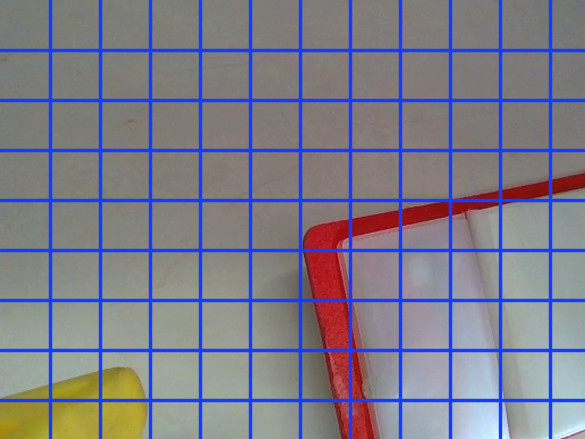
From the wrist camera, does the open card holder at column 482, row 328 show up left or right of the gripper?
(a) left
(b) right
b
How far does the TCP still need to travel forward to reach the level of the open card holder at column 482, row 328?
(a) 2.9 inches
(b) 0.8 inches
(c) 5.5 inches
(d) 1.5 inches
a
